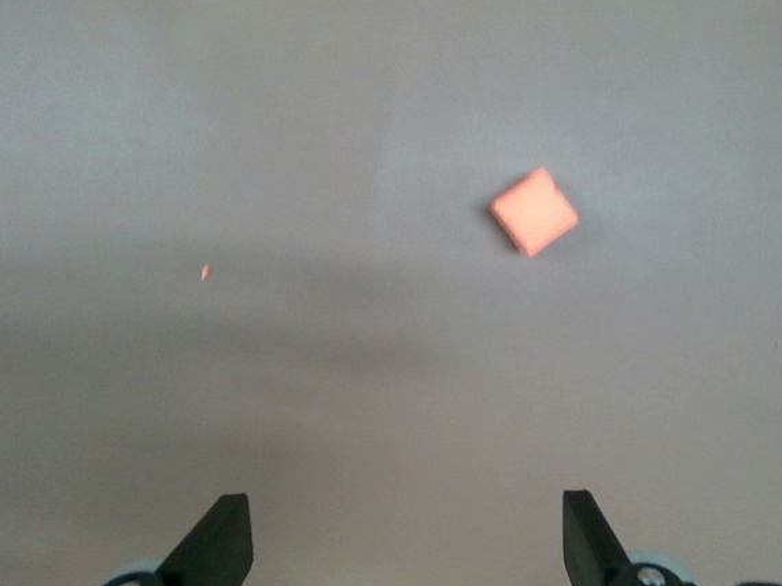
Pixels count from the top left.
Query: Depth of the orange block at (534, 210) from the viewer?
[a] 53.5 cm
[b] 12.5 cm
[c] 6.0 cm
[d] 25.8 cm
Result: a
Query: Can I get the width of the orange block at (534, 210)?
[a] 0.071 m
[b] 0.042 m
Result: a
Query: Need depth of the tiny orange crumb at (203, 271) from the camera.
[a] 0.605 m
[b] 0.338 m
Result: a
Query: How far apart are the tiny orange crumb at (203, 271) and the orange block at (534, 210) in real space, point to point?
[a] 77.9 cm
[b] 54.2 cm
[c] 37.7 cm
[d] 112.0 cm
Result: c
